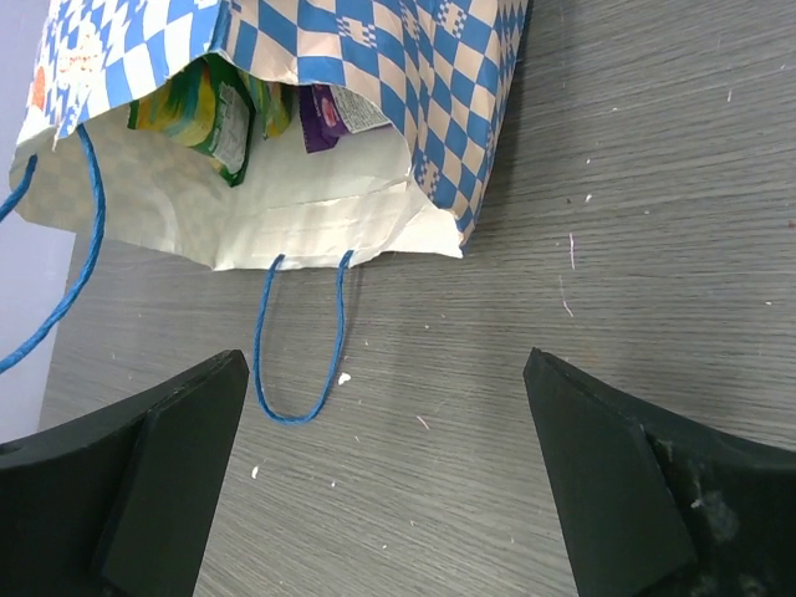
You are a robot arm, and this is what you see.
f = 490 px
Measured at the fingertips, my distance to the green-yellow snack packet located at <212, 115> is 0.300 m.
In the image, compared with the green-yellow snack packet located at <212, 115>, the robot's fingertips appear lower.
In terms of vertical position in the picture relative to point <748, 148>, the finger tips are further down.
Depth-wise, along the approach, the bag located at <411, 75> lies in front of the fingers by 0.090 m.
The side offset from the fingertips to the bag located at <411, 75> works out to 0.009 m to the right.
